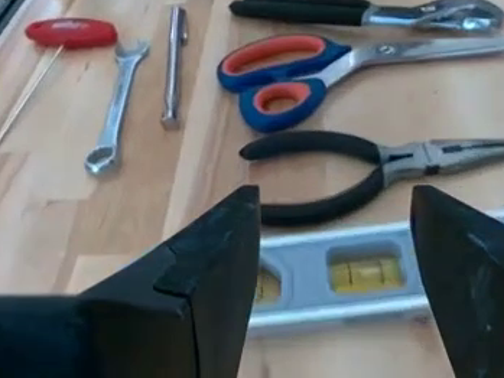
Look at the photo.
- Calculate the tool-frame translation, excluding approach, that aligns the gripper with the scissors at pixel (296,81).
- You'd move 10 millimeters left and 25 millimeters down.
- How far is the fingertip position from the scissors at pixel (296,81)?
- Around 192 millimeters to the scissors at pixel (296,81).
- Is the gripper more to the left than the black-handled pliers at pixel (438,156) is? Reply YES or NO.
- YES
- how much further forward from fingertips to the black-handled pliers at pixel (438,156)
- Approx. 130 millimeters.
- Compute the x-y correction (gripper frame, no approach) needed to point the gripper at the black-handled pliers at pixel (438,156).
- You'd move 65 millimeters right and 49 millimeters down.
